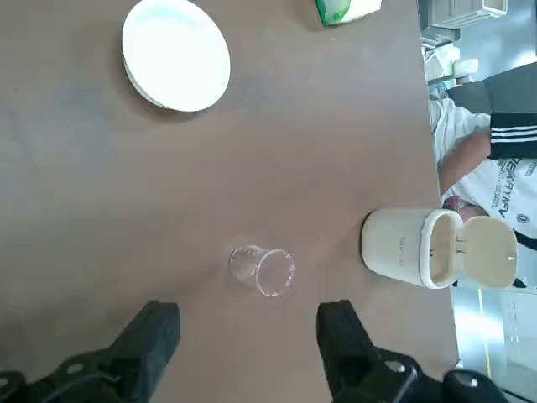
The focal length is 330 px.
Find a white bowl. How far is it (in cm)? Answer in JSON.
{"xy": [178, 65], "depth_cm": 37.1}
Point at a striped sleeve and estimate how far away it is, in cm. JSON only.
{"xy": [513, 130], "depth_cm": 101.2}
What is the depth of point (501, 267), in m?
0.496
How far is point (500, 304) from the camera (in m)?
2.352
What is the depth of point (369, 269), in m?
0.637
